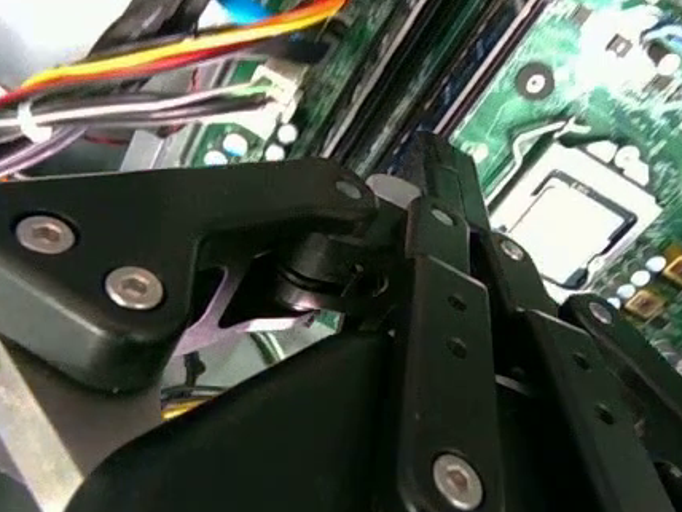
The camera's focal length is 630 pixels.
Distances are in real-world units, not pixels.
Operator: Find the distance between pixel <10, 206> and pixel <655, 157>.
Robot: 18.4 centimeters
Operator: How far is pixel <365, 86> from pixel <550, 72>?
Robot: 5.6 centimeters
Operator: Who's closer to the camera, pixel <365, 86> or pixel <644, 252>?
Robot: Pixel <365, 86>
